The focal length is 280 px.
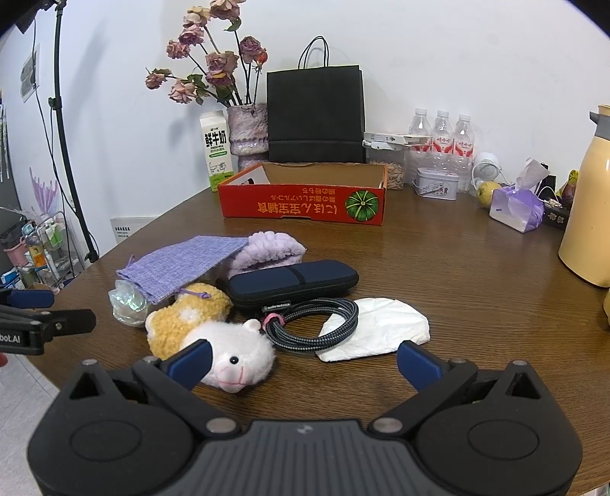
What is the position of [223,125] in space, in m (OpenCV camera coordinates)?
(-0.223, -0.408, 0.673)

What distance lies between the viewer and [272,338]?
246 mm

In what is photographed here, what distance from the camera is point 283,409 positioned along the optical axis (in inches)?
8.07

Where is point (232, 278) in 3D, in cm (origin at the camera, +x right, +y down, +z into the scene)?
(-7.9, 0.3, 29.9)

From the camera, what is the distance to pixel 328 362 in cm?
24.4

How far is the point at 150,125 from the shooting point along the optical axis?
2.836 feet

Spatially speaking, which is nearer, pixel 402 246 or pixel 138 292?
pixel 138 292

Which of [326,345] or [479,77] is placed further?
[479,77]

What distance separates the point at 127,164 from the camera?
0.984 m

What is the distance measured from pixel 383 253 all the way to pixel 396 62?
58.2cm

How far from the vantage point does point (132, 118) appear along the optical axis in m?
0.863

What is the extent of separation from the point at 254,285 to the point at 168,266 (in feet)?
0.331

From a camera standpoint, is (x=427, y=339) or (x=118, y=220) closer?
(x=427, y=339)

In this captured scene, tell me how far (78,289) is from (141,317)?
0.793 feet

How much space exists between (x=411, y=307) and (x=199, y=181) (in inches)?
35.61

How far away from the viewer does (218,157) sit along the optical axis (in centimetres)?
71.2

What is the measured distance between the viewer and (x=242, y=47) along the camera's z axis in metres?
0.496
